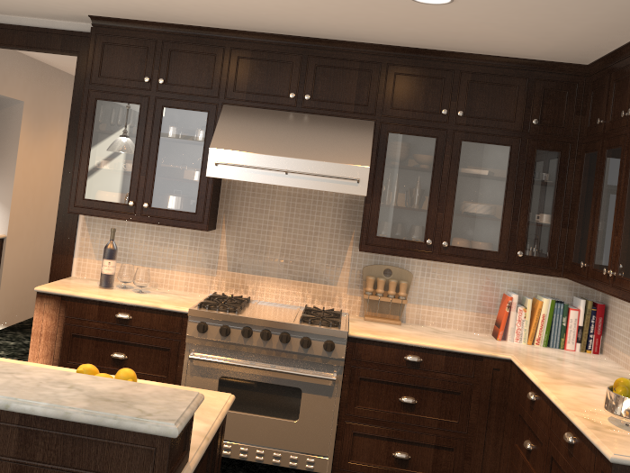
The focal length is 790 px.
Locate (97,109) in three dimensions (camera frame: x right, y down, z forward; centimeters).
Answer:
(-137, -80, 487)

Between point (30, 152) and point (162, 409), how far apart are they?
6170 millimetres

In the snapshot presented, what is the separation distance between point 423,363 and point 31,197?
188 inches

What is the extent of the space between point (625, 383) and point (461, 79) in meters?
2.12

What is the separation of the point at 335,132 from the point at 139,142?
123cm

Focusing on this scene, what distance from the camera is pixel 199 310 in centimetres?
452

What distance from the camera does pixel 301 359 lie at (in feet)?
14.9

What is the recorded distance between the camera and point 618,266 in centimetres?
391

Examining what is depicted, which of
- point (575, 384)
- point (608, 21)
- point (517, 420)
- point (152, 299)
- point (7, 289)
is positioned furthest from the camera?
point (7, 289)

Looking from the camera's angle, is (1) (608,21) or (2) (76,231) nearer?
(1) (608,21)

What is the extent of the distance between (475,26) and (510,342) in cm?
194

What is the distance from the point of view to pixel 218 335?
179 inches

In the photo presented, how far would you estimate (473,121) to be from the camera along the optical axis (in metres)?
4.77

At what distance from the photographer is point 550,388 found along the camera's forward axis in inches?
148

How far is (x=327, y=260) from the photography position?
16.9ft

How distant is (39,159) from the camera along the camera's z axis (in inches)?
305

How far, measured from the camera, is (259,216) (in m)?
5.15

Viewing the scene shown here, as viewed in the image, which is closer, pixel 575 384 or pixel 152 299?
pixel 575 384

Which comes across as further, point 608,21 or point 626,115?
point 626,115

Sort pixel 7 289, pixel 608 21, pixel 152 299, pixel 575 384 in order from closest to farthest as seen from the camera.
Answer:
pixel 608 21 < pixel 575 384 < pixel 152 299 < pixel 7 289

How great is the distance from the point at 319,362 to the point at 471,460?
98 centimetres

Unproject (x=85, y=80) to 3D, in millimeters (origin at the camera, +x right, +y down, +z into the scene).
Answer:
(-1441, -977, 4857)

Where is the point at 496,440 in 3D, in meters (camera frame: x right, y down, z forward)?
(0.98, 1.10, 4.54)
